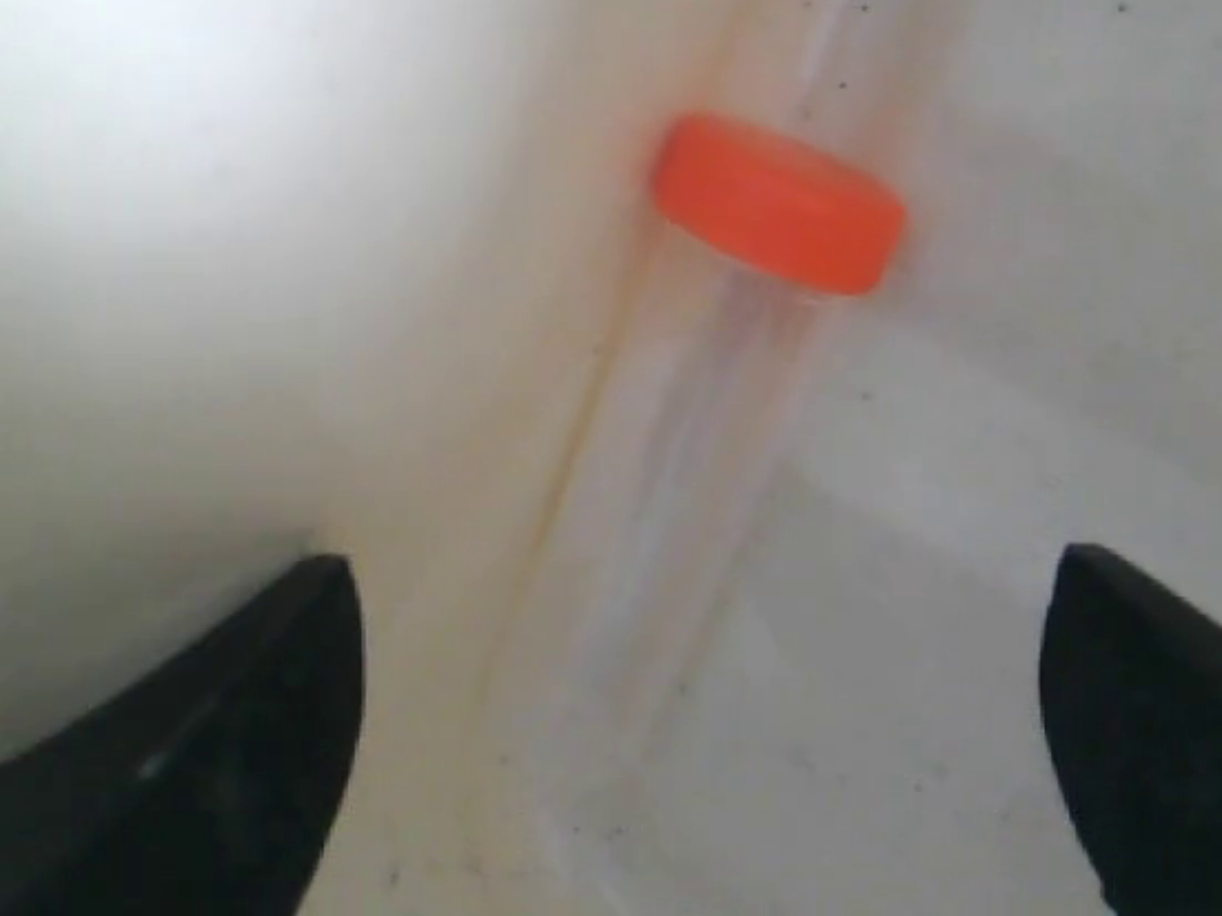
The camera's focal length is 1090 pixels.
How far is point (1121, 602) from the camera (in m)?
0.102
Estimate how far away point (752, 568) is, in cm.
17.6
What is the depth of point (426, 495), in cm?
13.6
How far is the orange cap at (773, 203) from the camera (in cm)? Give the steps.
Actual span ≈ 3.4 cm
Edge pixels: (663, 148), (887, 260)
Span in pixels = sqrt((887 - 663)^2 + (260 - 148)^2) = 250 px
Distance from the camera = focal length * actual span / span in pixels = 1090 * 3.4 / 250 = 14.8 cm
